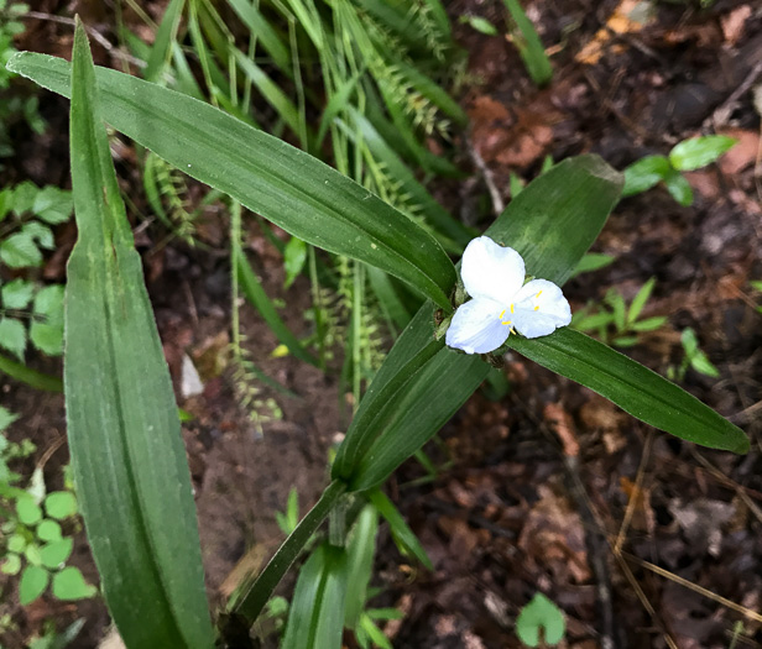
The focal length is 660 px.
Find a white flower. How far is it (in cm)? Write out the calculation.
Position in the image: (502, 301)
Endpoints: (466, 291), (570, 317)
Size in pixels = sqrt((570 - 466)^2 + (317 - 291)^2) = 107 px
True size: about 2.6 cm
Depth = focal length * true size / size in pixels = 660 * 2.6 / 107 = 16.0 cm
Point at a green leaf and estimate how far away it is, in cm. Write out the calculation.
Position in the image: (261, 174)
Endpoints: (27, 52), (454, 278)
Size in pixels = sqrt((454 - 27)^2 + (278 - 52)^2) = 483 px
True size: about 13.1 cm
Depth = focal length * true size / size in pixels = 660 * 13.1 / 483 = 17.9 cm
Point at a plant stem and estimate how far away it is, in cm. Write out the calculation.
Position in the image: (286, 555)
Endpoints: (240, 615), (342, 481)
Size in pixels = sqrt((342 - 240)^2 + (615 - 481)^2) = 168 px
True size: about 5.3 cm
Depth = focal length * true size / size in pixels = 660 * 5.3 / 168 = 20.8 cm
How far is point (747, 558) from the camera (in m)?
0.293
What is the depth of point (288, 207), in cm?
17.7
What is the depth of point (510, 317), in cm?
15.8
